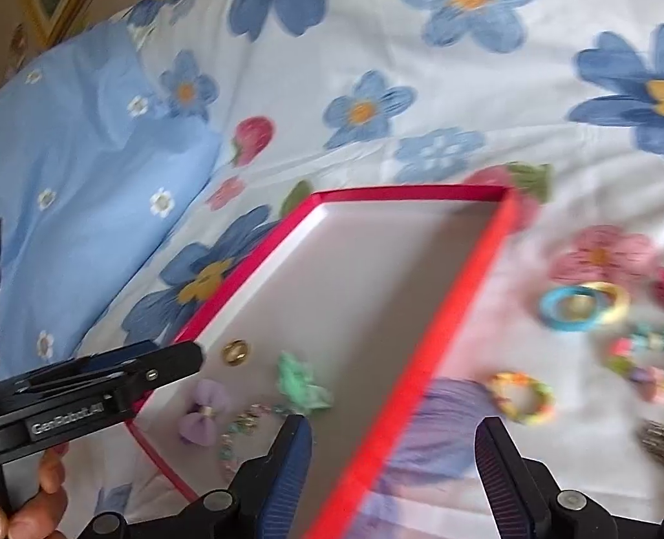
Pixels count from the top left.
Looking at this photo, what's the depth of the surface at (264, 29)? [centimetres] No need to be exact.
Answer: Looks like 56 centimetres.
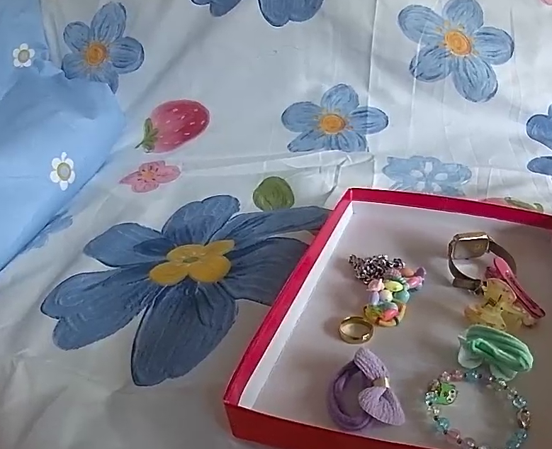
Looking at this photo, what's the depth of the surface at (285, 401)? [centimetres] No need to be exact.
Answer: Looks like 23 centimetres.
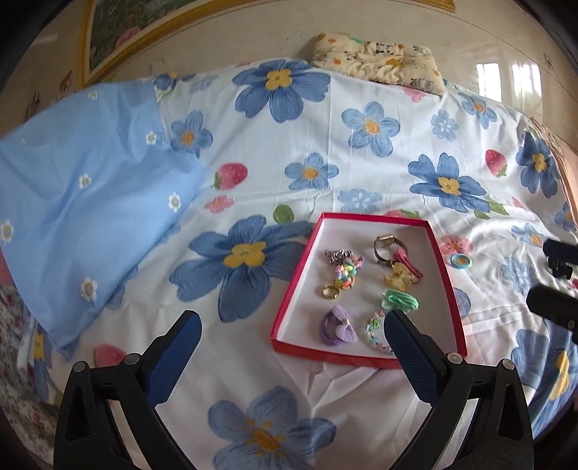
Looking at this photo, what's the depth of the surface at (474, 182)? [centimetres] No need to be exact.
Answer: Looks like 52 centimetres.
